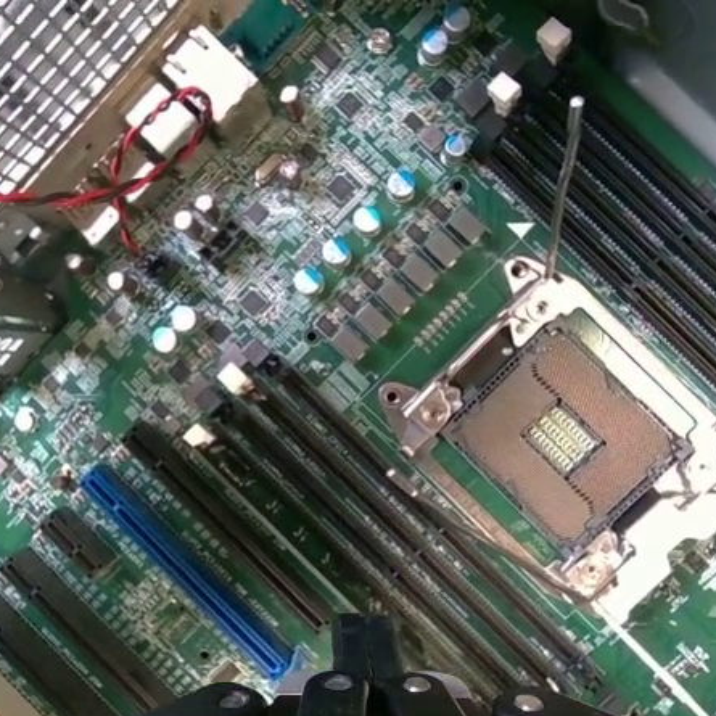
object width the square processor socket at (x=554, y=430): 2 inches
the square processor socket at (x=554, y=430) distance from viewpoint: 8 inches
